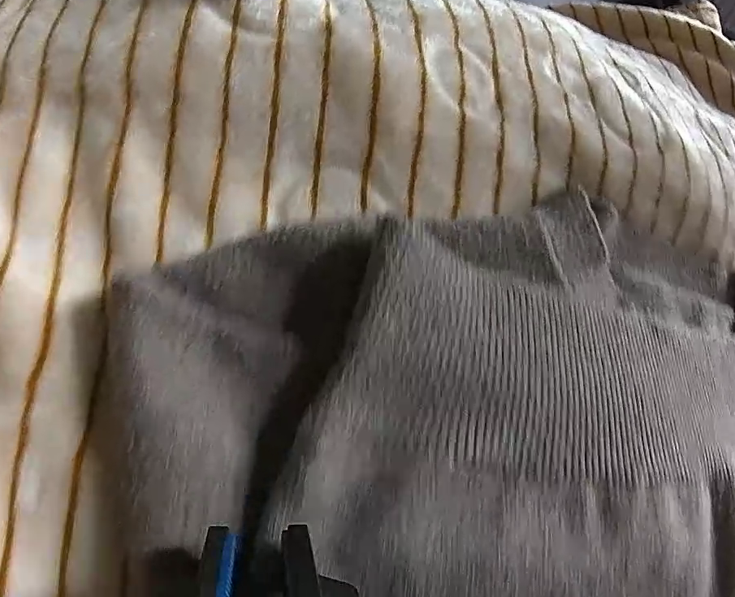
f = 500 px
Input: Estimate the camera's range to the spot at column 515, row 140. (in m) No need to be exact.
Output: Its depth is about 0.19 m.
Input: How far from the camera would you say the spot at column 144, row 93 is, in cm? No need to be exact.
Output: Somewhere near 15 cm.
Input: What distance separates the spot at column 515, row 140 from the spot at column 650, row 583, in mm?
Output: That's roughly 174 mm.
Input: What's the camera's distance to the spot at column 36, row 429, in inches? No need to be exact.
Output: Depth: 4 in.
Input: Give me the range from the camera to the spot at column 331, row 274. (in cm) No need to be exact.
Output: Maybe 16 cm.
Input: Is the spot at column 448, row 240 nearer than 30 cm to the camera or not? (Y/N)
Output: Y
